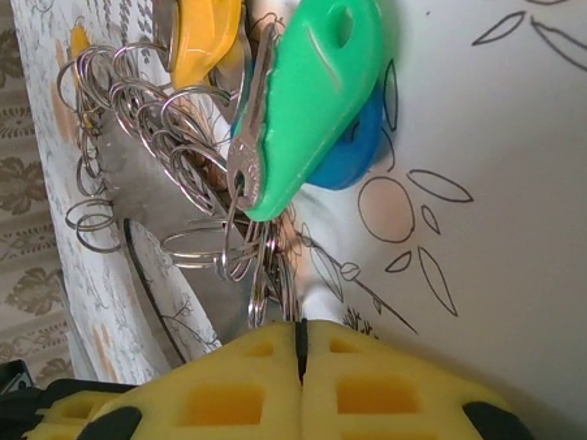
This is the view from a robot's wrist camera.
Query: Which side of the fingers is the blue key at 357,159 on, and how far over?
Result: Right 9 millimeters
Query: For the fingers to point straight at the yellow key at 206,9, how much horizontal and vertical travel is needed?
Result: Left 19 millimeters, up 54 millimeters
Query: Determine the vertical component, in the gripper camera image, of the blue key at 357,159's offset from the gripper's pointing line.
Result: Up 37 millimeters
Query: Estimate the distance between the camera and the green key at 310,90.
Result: Approx. 80 millimeters
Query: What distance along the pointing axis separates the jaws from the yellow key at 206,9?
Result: Approx. 39 millimeters
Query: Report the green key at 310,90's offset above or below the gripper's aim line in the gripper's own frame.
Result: Up 47 millimeters
